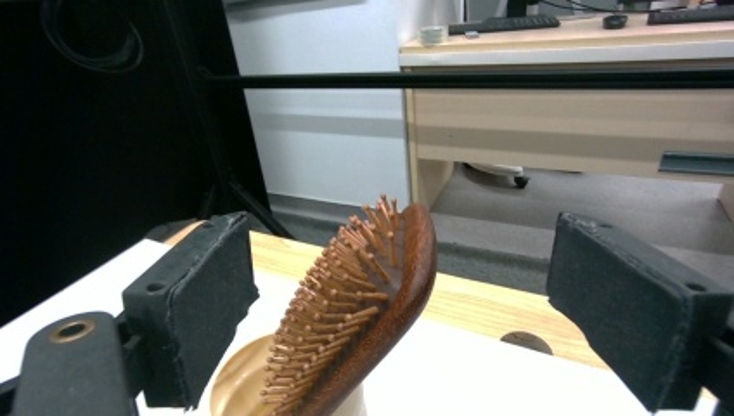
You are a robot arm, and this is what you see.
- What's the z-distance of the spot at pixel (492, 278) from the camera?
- 129.8 centimeters or so.
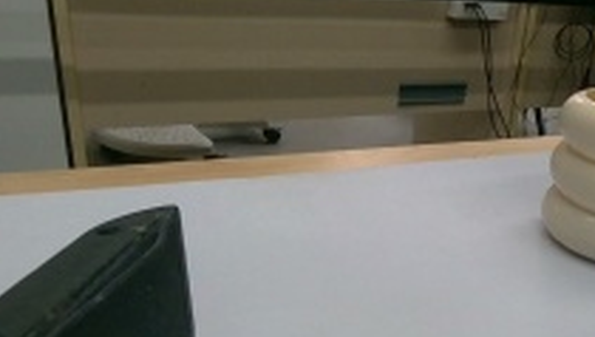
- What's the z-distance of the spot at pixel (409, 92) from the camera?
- 167.5 centimeters or so.
